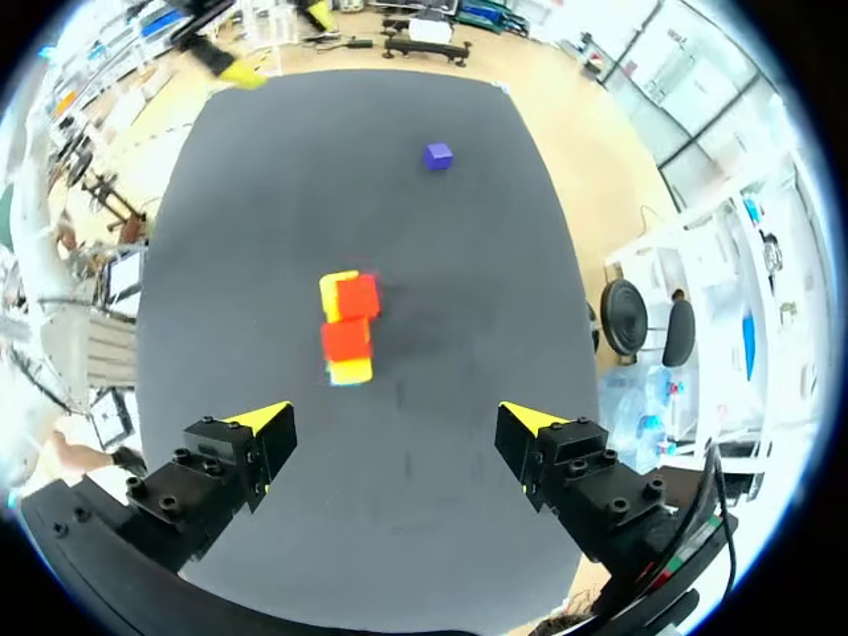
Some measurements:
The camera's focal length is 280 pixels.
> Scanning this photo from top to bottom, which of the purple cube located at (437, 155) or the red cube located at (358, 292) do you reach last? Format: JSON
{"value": "the red cube"}
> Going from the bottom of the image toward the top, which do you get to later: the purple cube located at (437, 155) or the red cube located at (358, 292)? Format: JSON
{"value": "the purple cube"}
